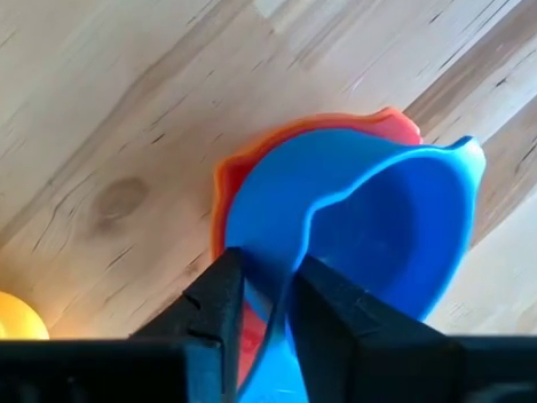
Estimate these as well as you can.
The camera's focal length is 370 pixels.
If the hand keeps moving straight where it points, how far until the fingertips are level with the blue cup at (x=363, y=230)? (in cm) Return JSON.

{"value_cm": 3.8}

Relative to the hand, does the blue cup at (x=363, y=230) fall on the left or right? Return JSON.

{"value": "right"}

